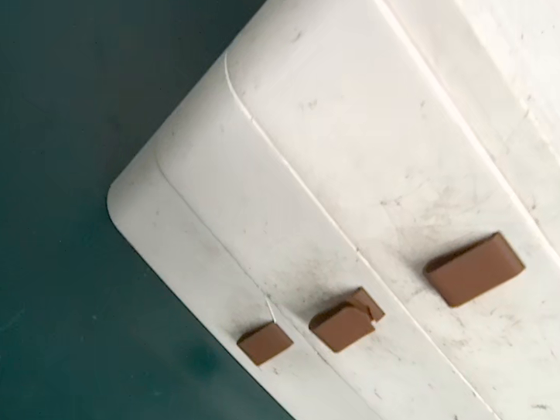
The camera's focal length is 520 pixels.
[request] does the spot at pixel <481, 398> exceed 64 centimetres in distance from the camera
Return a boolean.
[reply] false
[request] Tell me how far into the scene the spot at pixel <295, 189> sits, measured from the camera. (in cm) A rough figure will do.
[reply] 25 centimetres
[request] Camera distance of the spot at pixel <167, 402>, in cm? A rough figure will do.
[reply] 32 centimetres
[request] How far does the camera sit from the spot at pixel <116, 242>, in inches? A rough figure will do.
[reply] 13 inches
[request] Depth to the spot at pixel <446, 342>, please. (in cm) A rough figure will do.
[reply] 26 centimetres
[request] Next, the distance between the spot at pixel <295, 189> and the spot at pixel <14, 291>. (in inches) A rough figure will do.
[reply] 7 inches
